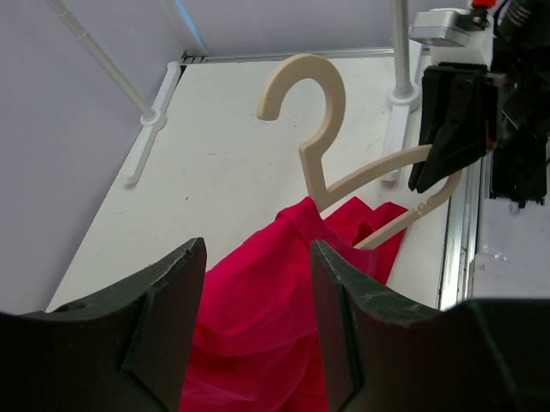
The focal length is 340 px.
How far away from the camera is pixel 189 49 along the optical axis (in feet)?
3.150

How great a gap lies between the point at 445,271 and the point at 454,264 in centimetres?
1.6

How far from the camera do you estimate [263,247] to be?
263 millimetres

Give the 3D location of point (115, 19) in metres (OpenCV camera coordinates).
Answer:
(-0.341, -0.424, 0.743)

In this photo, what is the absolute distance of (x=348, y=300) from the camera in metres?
0.082

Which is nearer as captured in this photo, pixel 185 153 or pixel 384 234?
pixel 384 234

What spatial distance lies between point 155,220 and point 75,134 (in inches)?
9.70

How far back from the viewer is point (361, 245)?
362 mm

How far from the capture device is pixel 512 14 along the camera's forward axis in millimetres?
332

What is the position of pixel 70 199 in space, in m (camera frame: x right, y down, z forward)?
(-0.422, -0.021, 0.714)

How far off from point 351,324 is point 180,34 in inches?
40.40

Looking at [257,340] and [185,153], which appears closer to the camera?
[257,340]

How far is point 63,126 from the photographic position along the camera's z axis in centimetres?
67.5

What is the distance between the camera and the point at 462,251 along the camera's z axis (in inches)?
19.67

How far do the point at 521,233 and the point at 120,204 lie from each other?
75.0cm

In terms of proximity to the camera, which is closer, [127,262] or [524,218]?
[524,218]

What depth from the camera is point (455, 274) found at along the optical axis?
488 millimetres
